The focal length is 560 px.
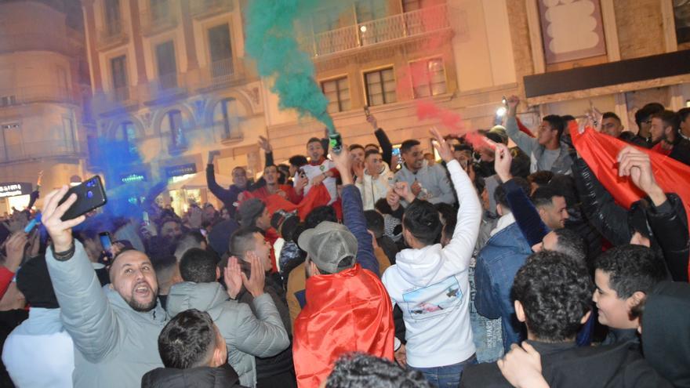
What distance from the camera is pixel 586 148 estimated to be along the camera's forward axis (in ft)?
14.2

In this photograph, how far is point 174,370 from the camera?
8.24 feet

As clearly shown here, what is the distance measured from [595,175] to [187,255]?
3.11 meters

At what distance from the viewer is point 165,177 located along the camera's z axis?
24844 millimetres

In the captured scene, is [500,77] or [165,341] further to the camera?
[500,77]

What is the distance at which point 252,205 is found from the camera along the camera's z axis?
6.59m

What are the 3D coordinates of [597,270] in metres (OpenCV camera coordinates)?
(1.23, 0.37, 2.71)

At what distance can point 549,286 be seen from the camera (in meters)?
2.30

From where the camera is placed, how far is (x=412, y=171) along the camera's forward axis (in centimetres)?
776

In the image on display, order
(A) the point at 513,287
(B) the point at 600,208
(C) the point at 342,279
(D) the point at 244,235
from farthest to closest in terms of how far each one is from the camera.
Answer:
1. (D) the point at 244,235
2. (B) the point at 600,208
3. (C) the point at 342,279
4. (A) the point at 513,287

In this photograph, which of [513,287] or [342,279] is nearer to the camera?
[513,287]

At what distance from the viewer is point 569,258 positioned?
2.41 m

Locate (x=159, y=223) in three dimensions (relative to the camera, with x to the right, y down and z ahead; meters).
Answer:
(-4.08, 0.64, 12.23)

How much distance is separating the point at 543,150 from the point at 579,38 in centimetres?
1122

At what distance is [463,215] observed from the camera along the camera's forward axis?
3643 mm

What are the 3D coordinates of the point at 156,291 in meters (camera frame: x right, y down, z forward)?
(-1.21, 0.63, 3.56)

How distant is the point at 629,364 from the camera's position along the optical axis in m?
2.10

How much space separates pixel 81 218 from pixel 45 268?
3.65ft

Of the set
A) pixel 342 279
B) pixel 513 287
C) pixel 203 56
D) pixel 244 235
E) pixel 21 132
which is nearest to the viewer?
pixel 513 287

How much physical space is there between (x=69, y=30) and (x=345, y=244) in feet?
104

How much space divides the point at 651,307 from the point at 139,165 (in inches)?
1058

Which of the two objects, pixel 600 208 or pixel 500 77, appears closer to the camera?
pixel 600 208

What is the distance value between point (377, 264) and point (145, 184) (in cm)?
2055
